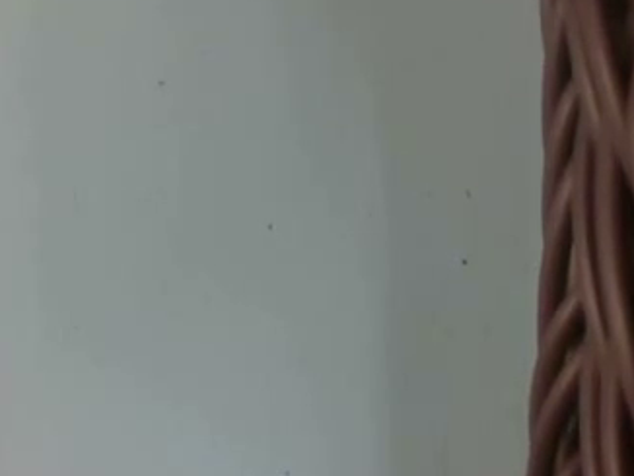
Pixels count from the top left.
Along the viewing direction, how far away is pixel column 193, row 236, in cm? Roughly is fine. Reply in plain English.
The distance between the camera and pixel column 193, row 236 comes out to 27 cm.
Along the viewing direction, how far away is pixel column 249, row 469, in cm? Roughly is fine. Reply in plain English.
The distance between the camera and pixel column 249, row 469 comes out to 27 cm.
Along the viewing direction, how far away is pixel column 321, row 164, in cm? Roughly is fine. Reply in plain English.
The distance between the camera and pixel column 321, row 164 comes out to 28 cm.
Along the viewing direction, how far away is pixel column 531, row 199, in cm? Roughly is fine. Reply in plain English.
The distance between the camera and pixel column 531, row 199 comes out to 31 cm.
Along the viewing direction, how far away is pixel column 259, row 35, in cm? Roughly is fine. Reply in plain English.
The distance between the camera and pixel column 259, row 35 comes out to 27 cm.
